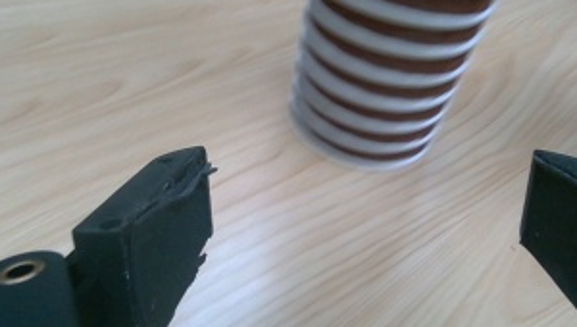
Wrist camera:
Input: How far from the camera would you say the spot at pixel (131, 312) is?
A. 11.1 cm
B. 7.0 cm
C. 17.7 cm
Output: B.
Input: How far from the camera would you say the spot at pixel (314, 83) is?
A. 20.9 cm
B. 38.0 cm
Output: A.
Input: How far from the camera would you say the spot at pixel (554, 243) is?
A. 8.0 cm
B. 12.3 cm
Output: A.
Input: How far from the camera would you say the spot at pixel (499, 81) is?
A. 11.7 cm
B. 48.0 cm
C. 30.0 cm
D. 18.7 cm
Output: C.
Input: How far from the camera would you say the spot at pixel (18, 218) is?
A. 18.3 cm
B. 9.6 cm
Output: A.
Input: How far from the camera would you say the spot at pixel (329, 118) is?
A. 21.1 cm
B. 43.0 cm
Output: A.
